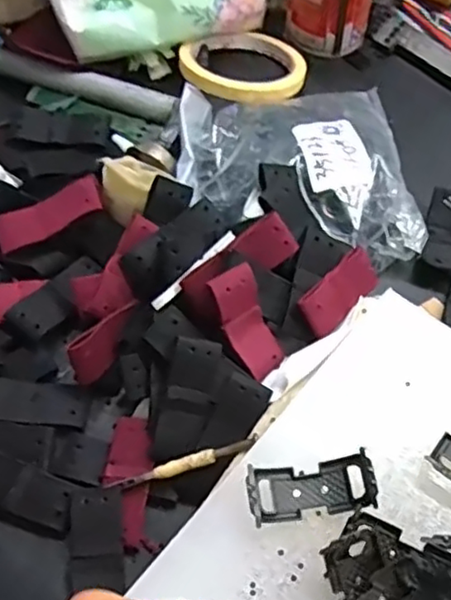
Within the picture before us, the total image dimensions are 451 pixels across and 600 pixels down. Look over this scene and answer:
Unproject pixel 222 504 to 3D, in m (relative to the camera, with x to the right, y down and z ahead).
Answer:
(-0.002, 0.096, 0.303)

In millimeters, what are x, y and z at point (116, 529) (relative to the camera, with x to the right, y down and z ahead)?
(-55, 116, 331)

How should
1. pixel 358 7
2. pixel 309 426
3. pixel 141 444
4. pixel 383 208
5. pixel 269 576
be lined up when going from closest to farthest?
pixel 269 576
pixel 309 426
pixel 141 444
pixel 383 208
pixel 358 7

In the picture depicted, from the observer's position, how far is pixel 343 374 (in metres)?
0.34

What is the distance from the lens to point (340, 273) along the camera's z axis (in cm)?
37.9

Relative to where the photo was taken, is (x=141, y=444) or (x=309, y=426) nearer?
(x=309, y=426)

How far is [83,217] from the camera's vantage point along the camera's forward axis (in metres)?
0.42

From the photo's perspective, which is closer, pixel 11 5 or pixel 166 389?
pixel 166 389

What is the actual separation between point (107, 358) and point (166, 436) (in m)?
0.06

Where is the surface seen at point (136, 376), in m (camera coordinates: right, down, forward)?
(-0.049, 0.042, 0.364)

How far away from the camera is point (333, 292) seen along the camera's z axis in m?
0.37

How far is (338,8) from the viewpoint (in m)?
0.50

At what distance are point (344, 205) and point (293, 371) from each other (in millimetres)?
117

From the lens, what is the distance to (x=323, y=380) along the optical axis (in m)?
0.34

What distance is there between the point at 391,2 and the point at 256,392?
0.36 m

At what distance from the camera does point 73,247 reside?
425 millimetres

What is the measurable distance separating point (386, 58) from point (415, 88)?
0.04m

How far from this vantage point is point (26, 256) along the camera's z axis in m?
0.42

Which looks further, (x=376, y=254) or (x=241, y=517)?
(x=376, y=254)

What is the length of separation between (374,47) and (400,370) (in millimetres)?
315

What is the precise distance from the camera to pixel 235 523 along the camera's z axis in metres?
0.30

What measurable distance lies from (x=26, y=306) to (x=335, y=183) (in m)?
0.20

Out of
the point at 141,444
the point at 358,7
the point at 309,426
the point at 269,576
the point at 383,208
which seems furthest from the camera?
the point at 358,7
